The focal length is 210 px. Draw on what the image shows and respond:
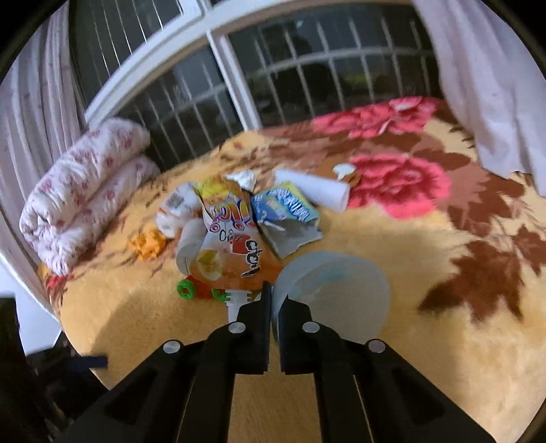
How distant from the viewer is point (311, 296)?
11.1 cm

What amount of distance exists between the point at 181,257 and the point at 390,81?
2.488 ft

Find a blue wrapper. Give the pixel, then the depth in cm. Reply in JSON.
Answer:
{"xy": [284, 213], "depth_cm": 20.4}

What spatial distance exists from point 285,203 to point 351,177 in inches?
3.93

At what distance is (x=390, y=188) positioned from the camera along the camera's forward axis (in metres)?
0.24

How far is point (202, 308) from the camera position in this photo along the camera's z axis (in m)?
0.17

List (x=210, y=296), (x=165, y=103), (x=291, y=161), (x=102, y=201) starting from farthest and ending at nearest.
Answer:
(x=165, y=103) > (x=102, y=201) > (x=291, y=161) > (x=210, y=296)

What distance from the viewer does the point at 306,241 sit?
0.723ft

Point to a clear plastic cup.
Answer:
(332, 291)

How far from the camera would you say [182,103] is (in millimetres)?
682

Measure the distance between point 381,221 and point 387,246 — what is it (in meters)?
0.04

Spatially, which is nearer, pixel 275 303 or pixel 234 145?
pixel 275 303

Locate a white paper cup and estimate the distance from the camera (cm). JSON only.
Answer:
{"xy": [312, 189], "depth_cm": 25.0}

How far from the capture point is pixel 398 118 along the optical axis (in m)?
0.39

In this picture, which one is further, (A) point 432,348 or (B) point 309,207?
(B) point 309,207

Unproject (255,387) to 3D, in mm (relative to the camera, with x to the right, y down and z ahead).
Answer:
(-12, 93, 104)

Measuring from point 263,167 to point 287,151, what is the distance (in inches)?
2.94

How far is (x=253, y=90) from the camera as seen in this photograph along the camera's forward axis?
612 mm

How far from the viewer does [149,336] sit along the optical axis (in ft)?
0.51

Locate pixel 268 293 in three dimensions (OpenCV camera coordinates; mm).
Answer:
(-3, 31, 110)

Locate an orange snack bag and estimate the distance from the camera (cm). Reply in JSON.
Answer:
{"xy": [228, 245], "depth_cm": 16.0}
